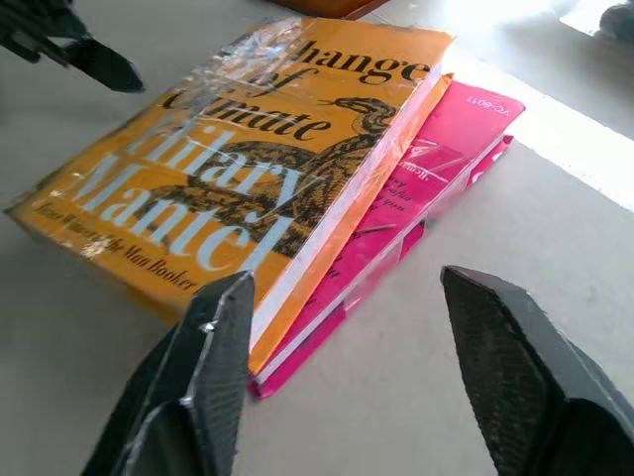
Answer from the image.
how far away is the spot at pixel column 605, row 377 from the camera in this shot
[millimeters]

Approx. 61 millimeters

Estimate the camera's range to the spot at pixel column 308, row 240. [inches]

Approx. 6.1 inches

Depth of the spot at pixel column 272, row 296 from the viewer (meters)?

Approx. 0.144 meters

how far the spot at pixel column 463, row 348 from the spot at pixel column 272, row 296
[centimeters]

Approx. 7.3 centimeters

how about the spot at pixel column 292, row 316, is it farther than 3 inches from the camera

Yep

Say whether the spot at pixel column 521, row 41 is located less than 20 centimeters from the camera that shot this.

Nope

